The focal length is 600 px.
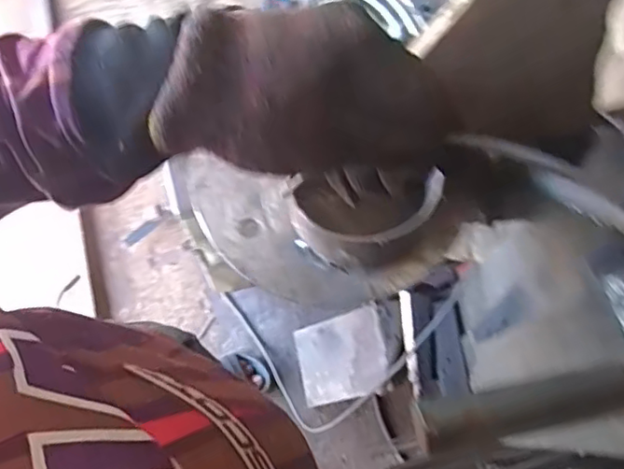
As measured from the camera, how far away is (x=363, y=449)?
1.23 meters

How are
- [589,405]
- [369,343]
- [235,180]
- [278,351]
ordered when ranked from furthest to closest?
[278,351] > [369,343] > [235,180] > [589,405]

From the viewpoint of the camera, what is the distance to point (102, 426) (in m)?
0.22

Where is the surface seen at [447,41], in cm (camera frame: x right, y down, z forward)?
(9.7, -13.9, 43.3)

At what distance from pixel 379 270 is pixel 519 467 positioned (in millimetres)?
511

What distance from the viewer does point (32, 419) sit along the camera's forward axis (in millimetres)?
193

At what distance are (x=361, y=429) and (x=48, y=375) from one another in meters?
1.10

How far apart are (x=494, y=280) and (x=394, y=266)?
1.516 feet

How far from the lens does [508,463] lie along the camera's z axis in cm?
84.4

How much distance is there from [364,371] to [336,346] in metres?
0.09

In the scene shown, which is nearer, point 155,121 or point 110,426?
point 110,426

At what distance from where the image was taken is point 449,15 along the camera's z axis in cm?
43.3

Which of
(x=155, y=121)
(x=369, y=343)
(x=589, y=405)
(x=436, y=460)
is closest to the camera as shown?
(x=155, y=121)

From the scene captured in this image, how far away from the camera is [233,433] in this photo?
310 millimetres

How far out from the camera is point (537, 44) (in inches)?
18.22

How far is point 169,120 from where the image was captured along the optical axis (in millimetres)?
254

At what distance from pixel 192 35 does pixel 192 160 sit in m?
0.28

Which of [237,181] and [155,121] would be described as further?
[237,181]

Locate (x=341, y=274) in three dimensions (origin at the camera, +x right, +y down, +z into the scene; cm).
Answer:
(2.4, 3.2, 48.7)

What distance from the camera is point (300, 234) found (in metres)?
0.49

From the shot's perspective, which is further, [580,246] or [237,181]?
[580,246]

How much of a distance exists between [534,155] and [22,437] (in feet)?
0.76

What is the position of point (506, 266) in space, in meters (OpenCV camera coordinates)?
(0.289, 0.048, 0.891)
